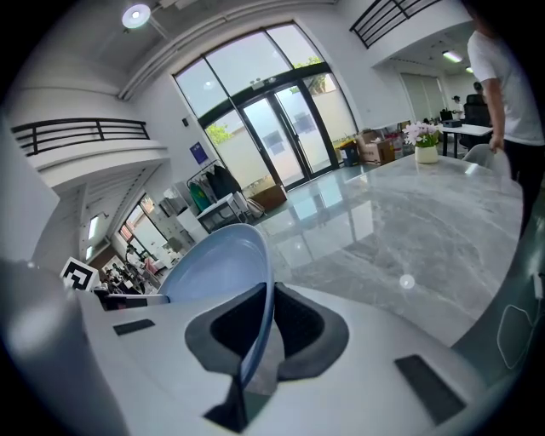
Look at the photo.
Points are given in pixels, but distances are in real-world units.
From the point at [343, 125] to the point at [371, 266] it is 12.2 ft.
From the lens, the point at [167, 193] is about 8.2 ft away.
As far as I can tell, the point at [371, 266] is 0.7 ft from the camera.
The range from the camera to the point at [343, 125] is 8.3 ft.
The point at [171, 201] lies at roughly 8.4 ft from the camera.
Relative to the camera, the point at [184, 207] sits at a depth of 8.7 ft.
